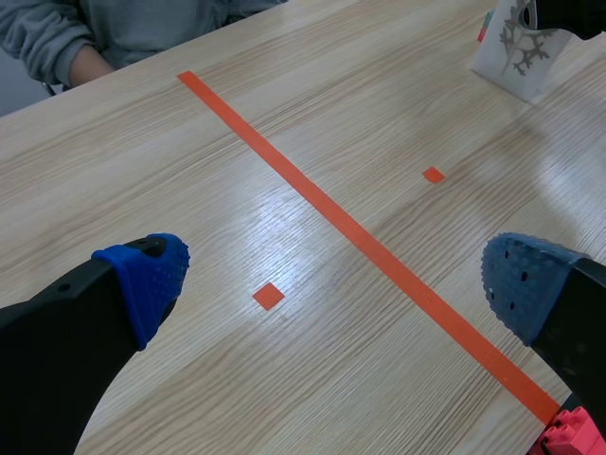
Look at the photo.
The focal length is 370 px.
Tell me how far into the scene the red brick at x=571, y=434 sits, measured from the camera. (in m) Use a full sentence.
The scene depth at the red brick at x=571, y=434 is 0.236 metres.
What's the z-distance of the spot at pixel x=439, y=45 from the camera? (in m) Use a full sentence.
Measured from the camera, the spot at pixel x=439, y=45 is 0.530 metres away.
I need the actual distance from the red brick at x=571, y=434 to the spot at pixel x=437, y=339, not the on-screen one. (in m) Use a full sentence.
The distance from the red brick at x=571, y=434 to the spot at pixel x=437, y=339 is 0.099 metres.
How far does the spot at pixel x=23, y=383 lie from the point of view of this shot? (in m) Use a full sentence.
The z-distance from the camera to the spot at pixel x=23, y=383 is 0.059 metres.
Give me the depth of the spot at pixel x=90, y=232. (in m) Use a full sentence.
The distance between the lens and the spot at pixel x=90, y=232 is 0.354 metres.
